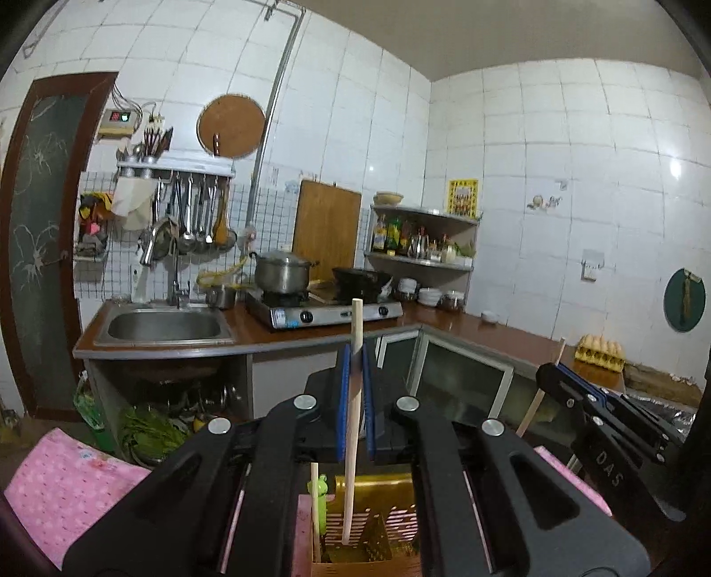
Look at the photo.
### The steel sink at (x=164, y=327) vs the wooden cutting board at (x=326, y=228): is the first one farther from the camera? Answer yes or no.
No

### How far back is pixel (x=305, y=375) relative to pixel (x=409, y=488), as seen by the camera?
85.5 centimetres

### Give the depth of the black wok at (x=362, y=282) relative to the camera.
134.5 centimetres

### Next, the distance between the wooden cutting board at (x=326, y=228) and the black wok at (x=362, y=282).
44.8 centimetres

### Where along the depth axis is pixel (x=556, y=327), counting from the camera?
130.1 centimetres

### More than 10 centimetres between the camera and the green frog-topped utensil at (x=320, y=504)? Answer yes or no.
Yes

### What's the camera's distance to the lidded pot at (x=281, y=272)?
109.9 centimetres

### Can you tell me which is farther away, pixel (x=387, y=125) or pixel (x=574, y=254)?
Pixel (x=387, y=125)

